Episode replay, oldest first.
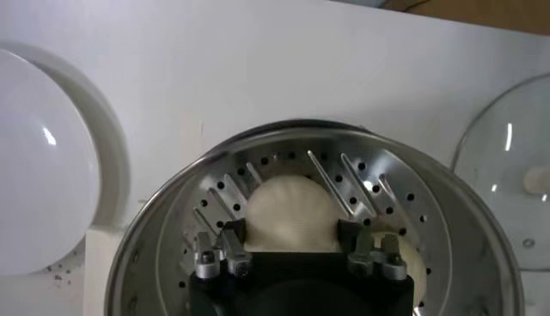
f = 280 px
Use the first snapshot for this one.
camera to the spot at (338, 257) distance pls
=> 16.6 centimetres.
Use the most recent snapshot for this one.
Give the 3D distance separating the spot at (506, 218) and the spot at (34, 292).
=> approx 72.5 centimetres
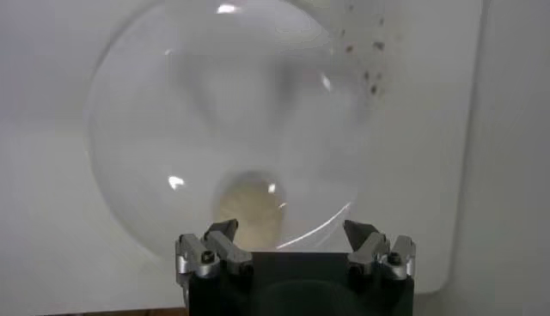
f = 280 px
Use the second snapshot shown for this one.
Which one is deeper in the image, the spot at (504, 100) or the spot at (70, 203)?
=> the spot at (504, 100)
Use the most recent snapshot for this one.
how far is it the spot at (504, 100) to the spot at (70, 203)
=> I get 54.4 centimetres.
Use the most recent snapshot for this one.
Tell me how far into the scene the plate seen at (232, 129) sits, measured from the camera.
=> Roughly 33.1 centimetres.
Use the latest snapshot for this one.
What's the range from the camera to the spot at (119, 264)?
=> It's about 32.4 centimetres away.
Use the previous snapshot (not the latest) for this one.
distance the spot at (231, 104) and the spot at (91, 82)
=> Approximately 19.1 centimetres.
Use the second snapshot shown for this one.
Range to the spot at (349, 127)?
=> The spot at (349, 127) sits about 35.5 centimetres away.
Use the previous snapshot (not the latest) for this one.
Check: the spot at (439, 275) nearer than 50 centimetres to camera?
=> Yes
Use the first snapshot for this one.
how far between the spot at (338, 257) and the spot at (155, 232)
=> Around 15.5 centimetres.
